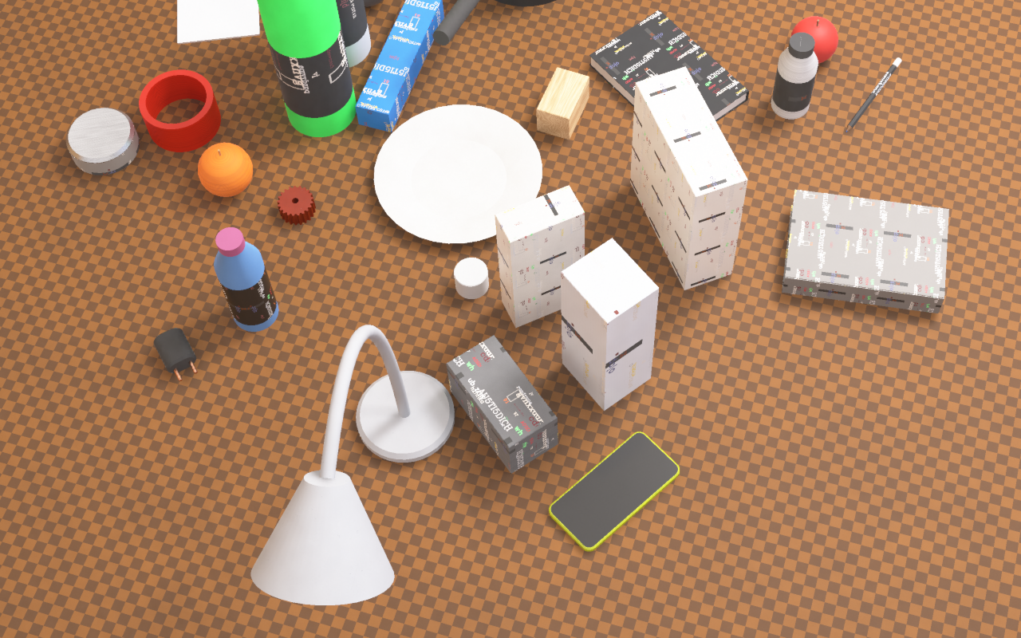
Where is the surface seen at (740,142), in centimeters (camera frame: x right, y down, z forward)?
(28.5, -21.8, 189.8)

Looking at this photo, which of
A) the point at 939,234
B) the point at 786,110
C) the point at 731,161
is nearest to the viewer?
the point at 731,161

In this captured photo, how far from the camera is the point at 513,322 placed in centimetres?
178.1

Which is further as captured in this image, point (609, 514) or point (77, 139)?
point (77, 139)

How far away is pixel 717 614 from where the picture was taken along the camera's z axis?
160.2 cm

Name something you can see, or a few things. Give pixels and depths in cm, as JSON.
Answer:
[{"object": "bottle", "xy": [244, 281], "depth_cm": 169.6}, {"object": "box", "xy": [399, 64], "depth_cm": 193.0}]

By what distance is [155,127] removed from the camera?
6.191 ft

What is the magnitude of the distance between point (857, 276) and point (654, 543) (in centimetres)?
39.5

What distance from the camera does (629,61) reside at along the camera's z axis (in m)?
1.942

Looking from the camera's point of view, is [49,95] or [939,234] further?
[49,95]

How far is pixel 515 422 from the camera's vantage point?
164.4cm

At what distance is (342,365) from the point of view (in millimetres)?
1359

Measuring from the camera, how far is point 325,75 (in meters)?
1.829

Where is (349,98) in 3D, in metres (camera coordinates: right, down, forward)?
(-0.199, -0.274, 1.904)

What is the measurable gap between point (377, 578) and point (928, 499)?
65.7 cm

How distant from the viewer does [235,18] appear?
2.023 m

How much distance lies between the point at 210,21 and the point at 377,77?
0.874 ft

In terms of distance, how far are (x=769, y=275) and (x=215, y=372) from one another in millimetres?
654
